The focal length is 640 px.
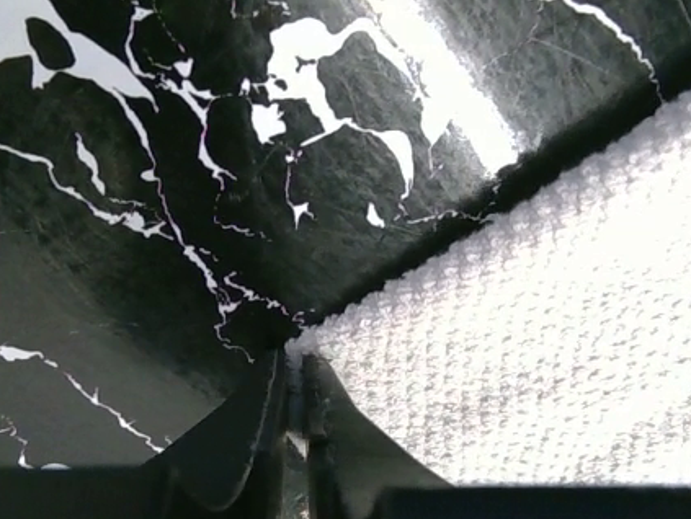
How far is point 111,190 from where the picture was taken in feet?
0.41

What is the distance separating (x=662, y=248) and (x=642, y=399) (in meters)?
0.04

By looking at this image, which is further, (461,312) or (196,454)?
(461,312)

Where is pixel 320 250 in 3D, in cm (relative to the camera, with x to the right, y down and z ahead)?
(-0.6, -0.2, 13.9)

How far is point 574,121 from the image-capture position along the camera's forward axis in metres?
0.14

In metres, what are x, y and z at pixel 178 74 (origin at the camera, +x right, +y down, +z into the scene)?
(-0.031, -0.034, 0.118)

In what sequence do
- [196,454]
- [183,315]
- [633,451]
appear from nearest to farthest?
[196,454]
[183,315]
[633,451]

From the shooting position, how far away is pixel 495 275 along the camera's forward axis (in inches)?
5.82

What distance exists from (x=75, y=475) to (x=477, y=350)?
12.7 cm

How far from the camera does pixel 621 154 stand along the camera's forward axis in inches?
5.50

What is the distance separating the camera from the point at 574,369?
16.2 cm

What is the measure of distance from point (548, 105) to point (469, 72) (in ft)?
0.06

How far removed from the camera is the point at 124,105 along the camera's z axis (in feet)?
0.39

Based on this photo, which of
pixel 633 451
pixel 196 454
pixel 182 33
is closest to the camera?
pixel 196 454

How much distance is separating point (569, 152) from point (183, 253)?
0.277 ft

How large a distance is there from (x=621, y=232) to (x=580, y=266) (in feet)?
0.04

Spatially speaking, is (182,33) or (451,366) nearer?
(182,33)

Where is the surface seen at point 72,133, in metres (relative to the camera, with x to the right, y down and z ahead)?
(-0.052, -0.024, 0.120)

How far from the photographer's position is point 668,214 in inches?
5.78

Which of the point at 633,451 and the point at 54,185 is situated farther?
the point at 633,451

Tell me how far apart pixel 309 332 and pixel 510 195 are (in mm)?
54

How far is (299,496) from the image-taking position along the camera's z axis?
170 millimetres

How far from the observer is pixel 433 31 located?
0.12 meters
